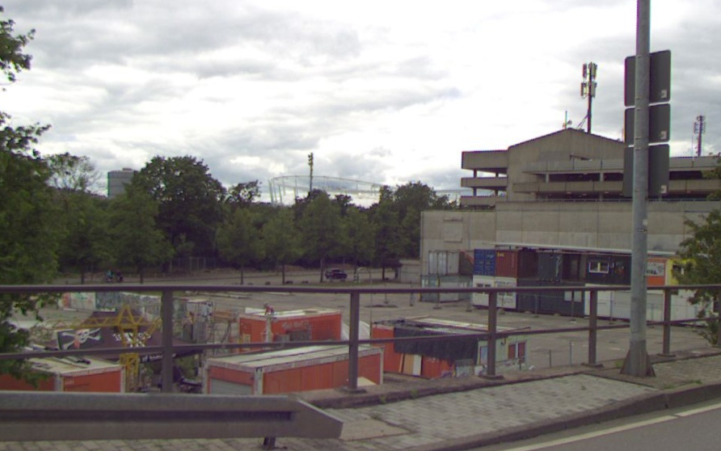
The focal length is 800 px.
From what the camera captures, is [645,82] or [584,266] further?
[584,266]

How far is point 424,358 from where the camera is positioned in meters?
36.7

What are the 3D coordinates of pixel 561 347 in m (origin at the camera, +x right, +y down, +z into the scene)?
(12.90, 7.62, 52.11)

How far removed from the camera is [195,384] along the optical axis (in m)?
32.7

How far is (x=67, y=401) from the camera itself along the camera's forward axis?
24058 mm

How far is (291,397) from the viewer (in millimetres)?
24071

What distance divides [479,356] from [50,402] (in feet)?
59.8

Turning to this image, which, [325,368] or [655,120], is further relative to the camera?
[325,368]

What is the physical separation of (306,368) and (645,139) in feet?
53.8

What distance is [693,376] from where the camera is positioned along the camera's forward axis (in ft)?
32.9

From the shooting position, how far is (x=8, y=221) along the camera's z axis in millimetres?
17896

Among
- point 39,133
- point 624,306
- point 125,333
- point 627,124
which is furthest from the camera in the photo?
point 624,306

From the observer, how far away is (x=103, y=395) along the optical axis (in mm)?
25085

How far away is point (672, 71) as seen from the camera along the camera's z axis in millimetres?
9763

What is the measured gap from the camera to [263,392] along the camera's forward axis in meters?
23.2

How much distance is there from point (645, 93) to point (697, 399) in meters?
3.55

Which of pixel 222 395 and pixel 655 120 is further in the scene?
pixel 222 395

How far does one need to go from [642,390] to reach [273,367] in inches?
619

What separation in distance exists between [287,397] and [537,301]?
189 feet

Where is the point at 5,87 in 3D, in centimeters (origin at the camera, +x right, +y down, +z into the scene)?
(-793, -294, 1765)

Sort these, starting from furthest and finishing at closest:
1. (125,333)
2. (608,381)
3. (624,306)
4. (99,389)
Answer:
(624,306) > (125,333) > (99,389) > (608,381)

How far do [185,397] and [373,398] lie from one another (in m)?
11.0

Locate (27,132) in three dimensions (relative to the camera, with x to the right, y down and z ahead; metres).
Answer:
(-7.40, -1.97, 17.59)
